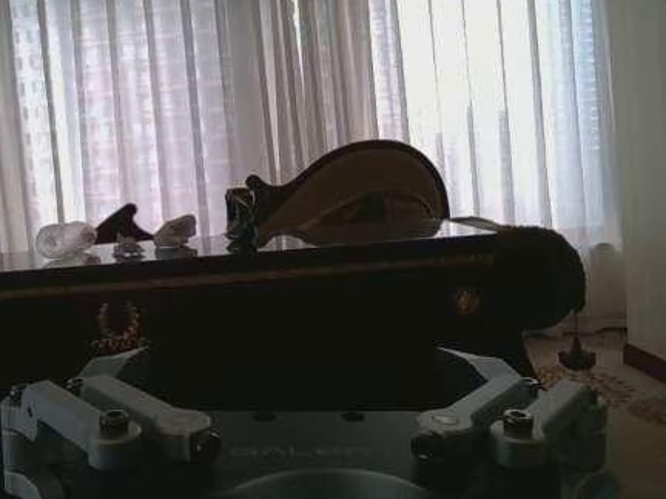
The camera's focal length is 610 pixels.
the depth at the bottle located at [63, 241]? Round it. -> The range from the camera to the bottle located at [63, 241] is 101 cm.
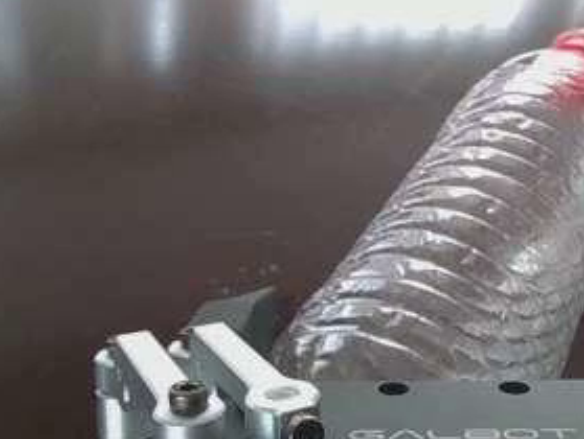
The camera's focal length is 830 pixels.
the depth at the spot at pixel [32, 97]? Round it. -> The range from the camera to the spot at pixel [32, 97] is 32 cm.
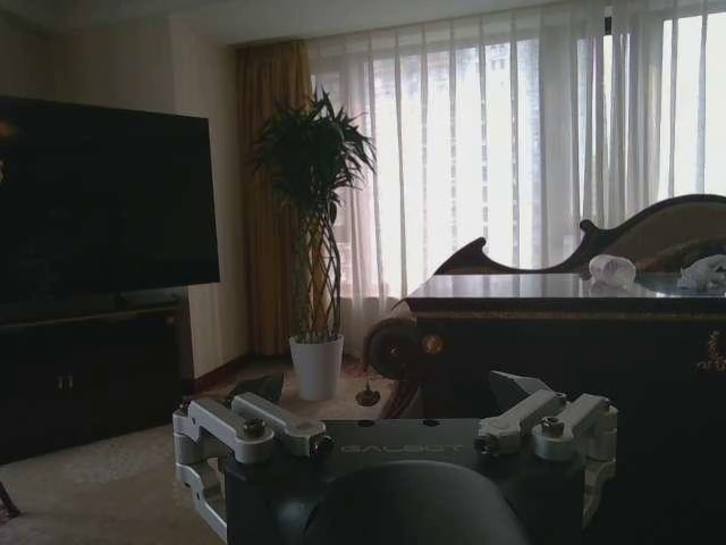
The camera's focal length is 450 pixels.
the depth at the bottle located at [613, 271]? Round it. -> The range from the camera to the bottle located at [613, 271] is 94 cm.
